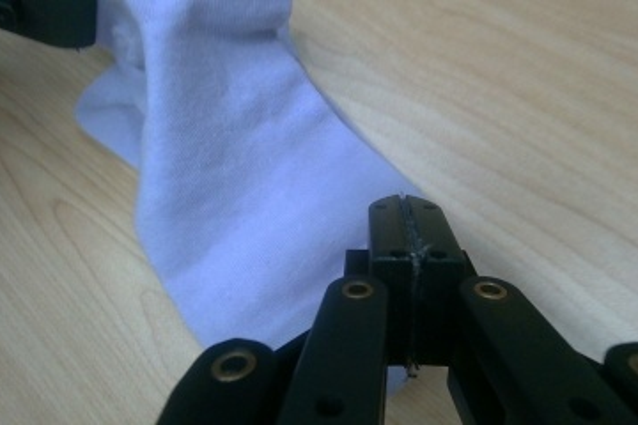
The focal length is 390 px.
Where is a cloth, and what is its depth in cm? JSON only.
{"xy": [263, 179], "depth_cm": 15.0}
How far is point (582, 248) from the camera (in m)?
0.14
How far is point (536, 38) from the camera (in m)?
0.17
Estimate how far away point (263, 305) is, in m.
0.12
